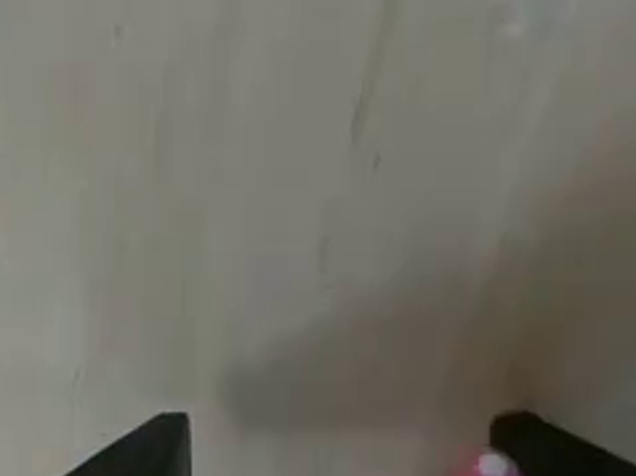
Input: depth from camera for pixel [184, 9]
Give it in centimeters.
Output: 7.4 centimeters
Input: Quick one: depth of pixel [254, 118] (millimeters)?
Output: 79 millimeters
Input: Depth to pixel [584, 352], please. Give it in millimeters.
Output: 91 millimeters
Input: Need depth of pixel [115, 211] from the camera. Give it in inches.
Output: 3.4 inches
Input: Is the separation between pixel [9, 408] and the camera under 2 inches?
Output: nope
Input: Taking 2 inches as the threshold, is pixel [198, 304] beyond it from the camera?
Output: yep
